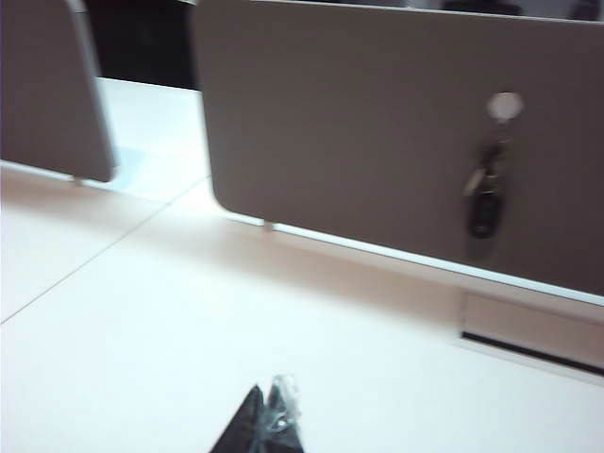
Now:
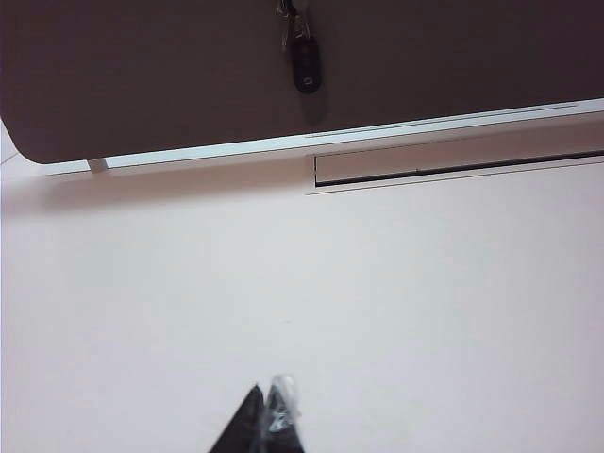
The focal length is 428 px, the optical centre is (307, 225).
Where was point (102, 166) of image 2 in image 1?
[271, 226]
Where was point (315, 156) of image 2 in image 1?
[467, 292]
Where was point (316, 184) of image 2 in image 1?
[462, 333]
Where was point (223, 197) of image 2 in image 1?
[372, 312]
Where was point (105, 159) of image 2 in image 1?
[278, 224]
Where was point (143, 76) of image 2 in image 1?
[336, 176]
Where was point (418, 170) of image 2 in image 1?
[575, 359]
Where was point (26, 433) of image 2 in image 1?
out of view
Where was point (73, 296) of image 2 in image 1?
[239, 383]
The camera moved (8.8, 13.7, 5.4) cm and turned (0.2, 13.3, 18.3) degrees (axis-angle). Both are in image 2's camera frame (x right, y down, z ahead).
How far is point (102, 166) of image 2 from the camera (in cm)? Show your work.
Same point in image 1: (271, 226)
Lens distortion: small
Without the rotation = (271, 226) rotated by (-0.2, -13.3, -18.3) degrees = (171, 256)
Disparity in y = 256 - 166 = 90 px
Pixels from centre = 256 - 225 = 31 px
Depth = (focal length × move down - pixels from centre × move ahead) / disparity = (428 × 13.7 - 31 × 5.4) / 90 = (5863.6 - 167.4) / 90 = 5696.2 / 90 = 63.3 cm
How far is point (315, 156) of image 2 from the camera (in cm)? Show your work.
Same point in image 1: (467, 292)
Lens distortion: small
Without the rotation = (467, 292) rotated by (-0.2, -13.3, -18.3) degrees = (375, 254)
Disparity in y = 254 - 156 = 98 px
Pixels from centre = 254 - 225 = 29 px
Depth = (focal length × move down - pixels from centre × move ahead) / disparity = (428 × 13.7 - 29 × 5.4) / 98 = (5863.6 - 156.6) / 98 = 5707 / 98 = 58.2 cm
